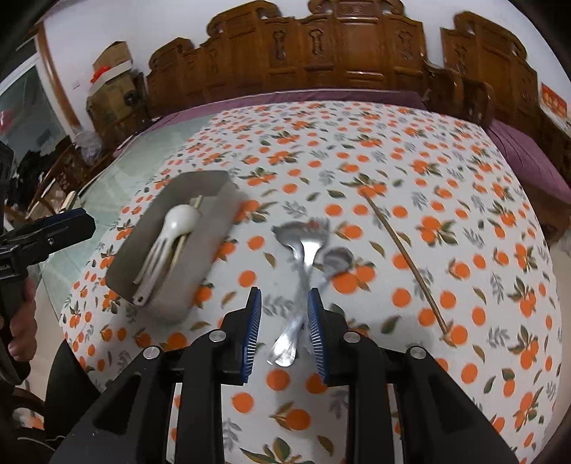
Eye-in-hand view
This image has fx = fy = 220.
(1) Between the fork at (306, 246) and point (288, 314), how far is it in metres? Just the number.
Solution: 0.081
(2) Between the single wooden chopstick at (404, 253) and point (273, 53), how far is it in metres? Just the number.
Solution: 1.343
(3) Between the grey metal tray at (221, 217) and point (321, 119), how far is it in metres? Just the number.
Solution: 0.362
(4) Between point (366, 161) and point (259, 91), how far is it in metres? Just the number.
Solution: 1.169
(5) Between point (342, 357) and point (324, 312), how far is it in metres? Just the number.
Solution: 0.032
